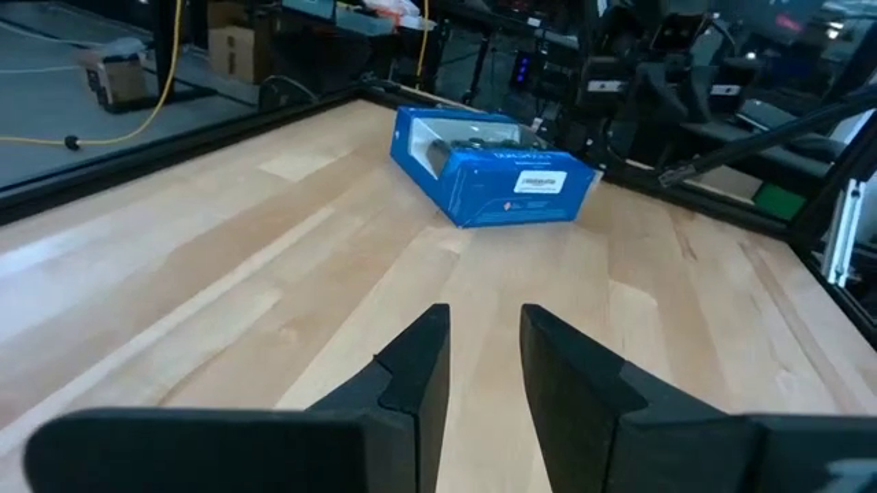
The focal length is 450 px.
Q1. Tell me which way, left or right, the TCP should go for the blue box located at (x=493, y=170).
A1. Right.

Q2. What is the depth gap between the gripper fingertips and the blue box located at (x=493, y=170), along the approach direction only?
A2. Roughly 34.7 cm.

